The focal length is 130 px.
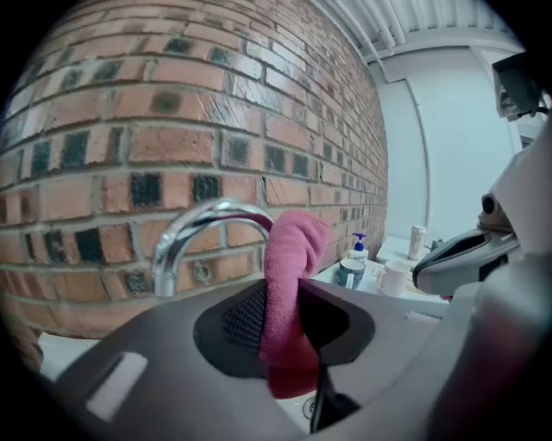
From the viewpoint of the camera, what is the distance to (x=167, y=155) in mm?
127

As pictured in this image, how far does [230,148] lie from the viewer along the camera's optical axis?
0.577 ft

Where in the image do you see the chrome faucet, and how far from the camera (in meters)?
[186, 231], 0.085 meters

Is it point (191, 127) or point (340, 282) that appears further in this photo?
point (340, 282)

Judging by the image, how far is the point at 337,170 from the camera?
367 mm

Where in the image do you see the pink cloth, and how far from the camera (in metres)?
(289,258), 0.107 metres

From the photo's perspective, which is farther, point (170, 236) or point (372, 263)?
point (372, 263)

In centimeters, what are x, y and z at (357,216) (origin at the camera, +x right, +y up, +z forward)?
(34.8, 0.8, 51.7)

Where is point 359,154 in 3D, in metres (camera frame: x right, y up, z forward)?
(0.348, 0.274, 0.472)

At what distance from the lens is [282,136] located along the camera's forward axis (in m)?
0.228

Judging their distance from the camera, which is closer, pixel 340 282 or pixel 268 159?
pixel 268 159

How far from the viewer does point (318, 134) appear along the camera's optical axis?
11.55 inches

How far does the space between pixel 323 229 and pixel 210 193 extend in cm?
15.6

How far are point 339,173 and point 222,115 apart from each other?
35.2 cm

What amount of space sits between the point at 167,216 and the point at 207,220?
0.100 metres

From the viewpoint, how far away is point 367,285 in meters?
0.363

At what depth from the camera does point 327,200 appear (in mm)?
350

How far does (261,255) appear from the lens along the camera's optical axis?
0.240 meters

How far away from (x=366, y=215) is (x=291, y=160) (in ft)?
1.924
